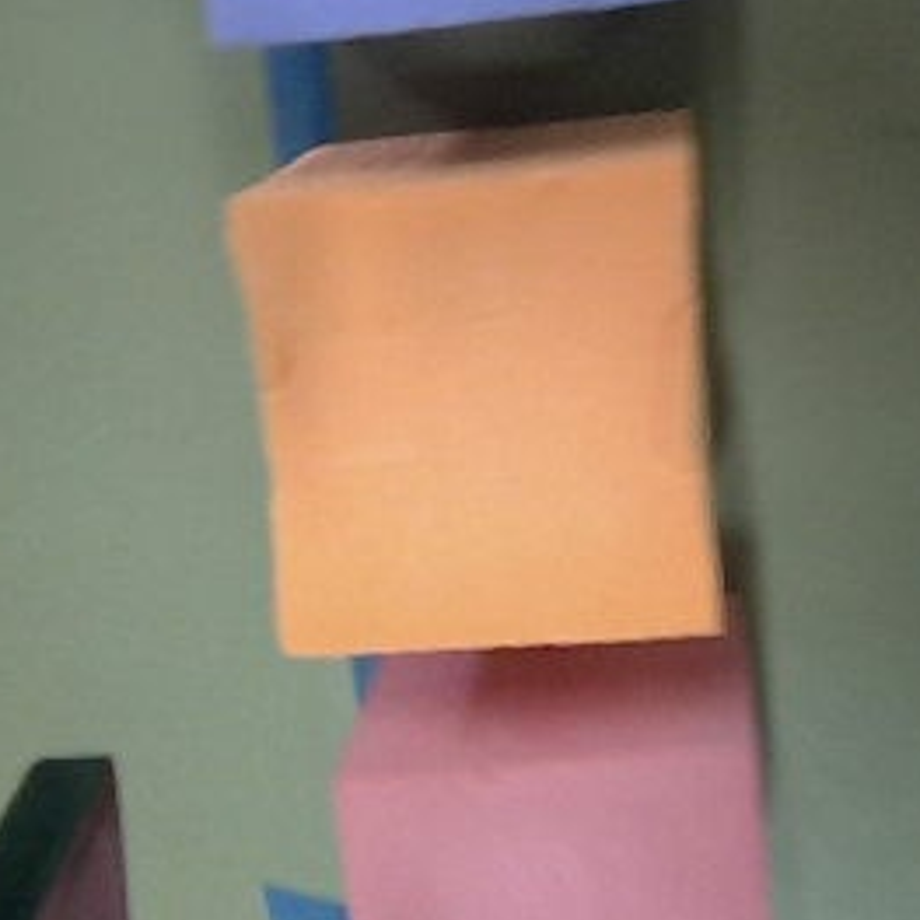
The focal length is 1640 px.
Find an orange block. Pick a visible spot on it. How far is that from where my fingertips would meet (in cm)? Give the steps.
Where the fingertips would meet: pixel (611, 780), depth: about 15.9 cm
Orange block: pixel (477, 302), depth: about 19.5 cm
Ahead = object depth - fingertip depth = 19.5 - 15.9 = 3.6 cm
Right of the fingertips: about -1.3 cm
Down from the fingertips: about -4.8 cm
Straight-line distance = sqrt(ahead^2 + right^2 + down^2) = sqrt(3.6^2 + (-1.3)^2 + (-4.8)^2) = 6.1 cm
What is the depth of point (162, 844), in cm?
29.8
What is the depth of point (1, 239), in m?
0.273
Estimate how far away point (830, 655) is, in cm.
27.6
